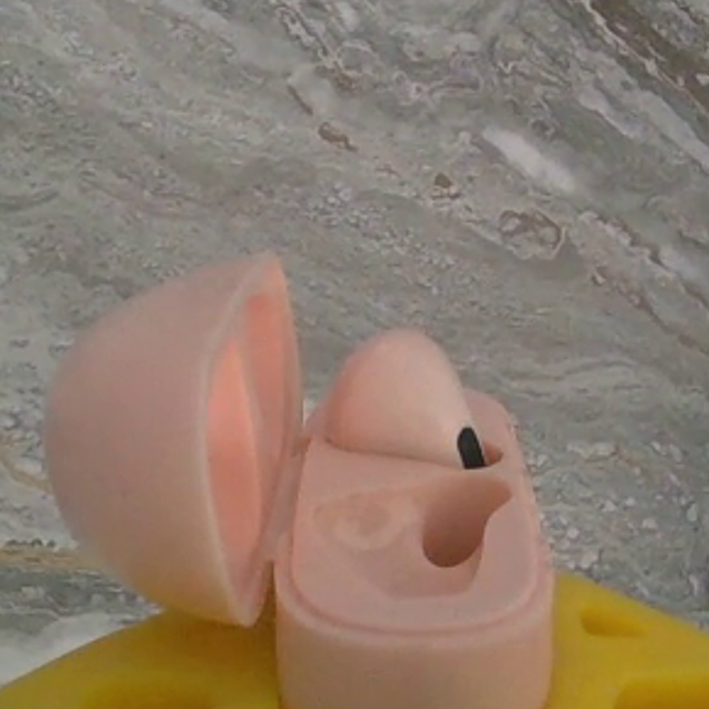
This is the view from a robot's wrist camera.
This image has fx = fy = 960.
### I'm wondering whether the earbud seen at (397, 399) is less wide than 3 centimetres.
Yes

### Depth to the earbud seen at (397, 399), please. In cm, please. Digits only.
9

